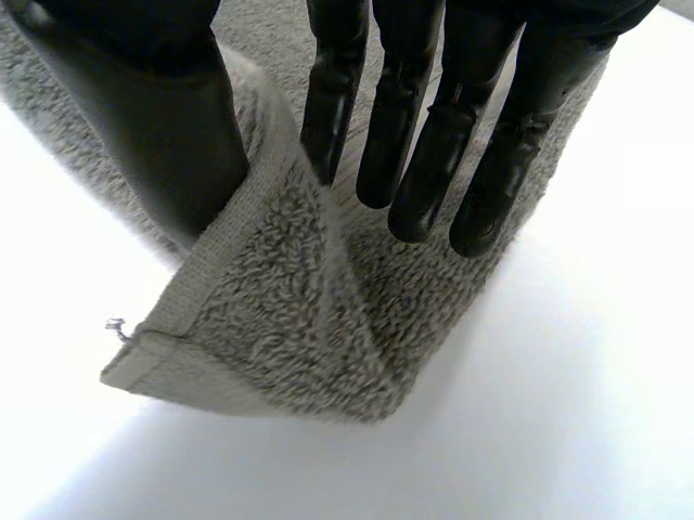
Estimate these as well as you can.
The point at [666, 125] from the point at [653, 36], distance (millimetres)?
169
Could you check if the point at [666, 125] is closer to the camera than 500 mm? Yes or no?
yes
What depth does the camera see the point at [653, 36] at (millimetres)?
458
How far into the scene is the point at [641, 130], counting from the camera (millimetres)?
351
